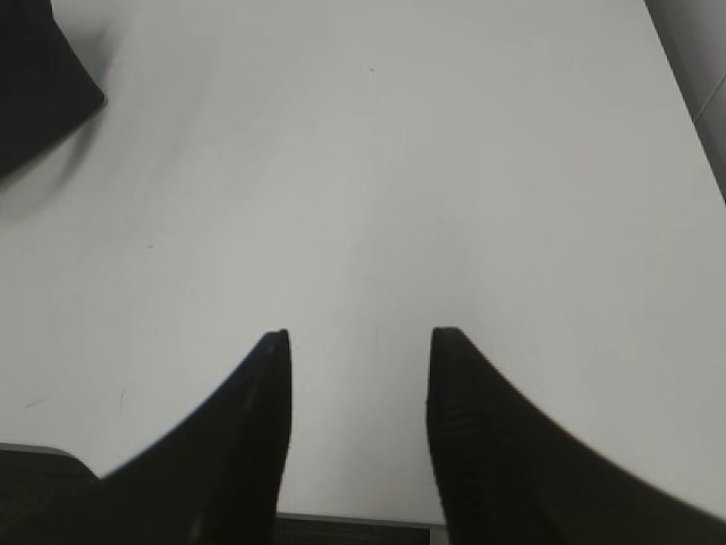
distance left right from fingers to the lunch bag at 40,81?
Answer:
left: 0.226 m
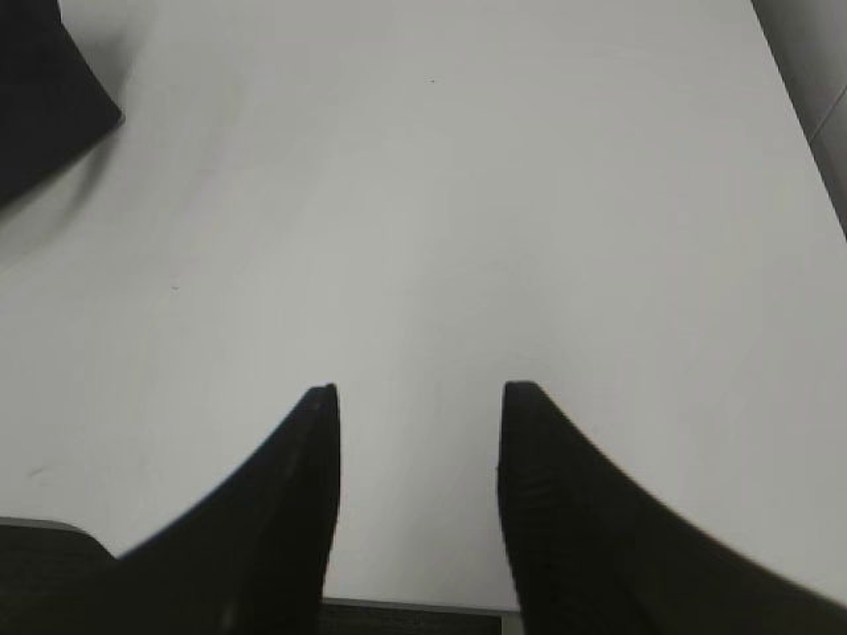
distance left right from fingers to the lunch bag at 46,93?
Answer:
left: 0.225 m
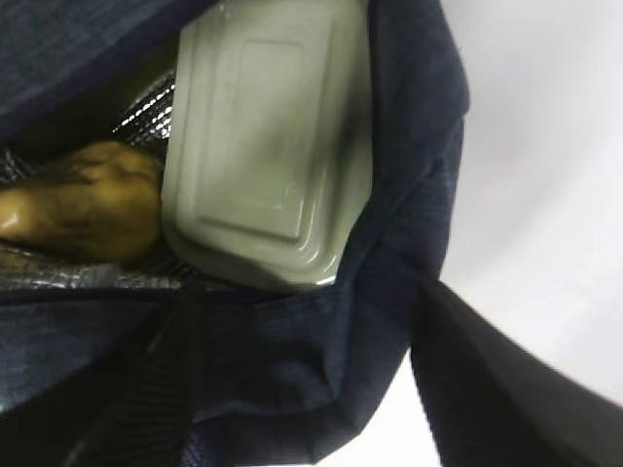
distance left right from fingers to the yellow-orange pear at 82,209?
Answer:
left: 0.093 m
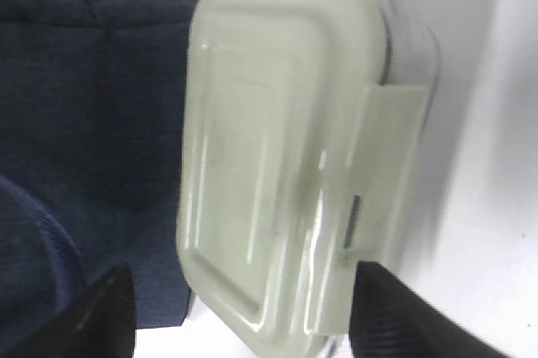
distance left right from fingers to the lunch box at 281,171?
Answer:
right: 0.014 m
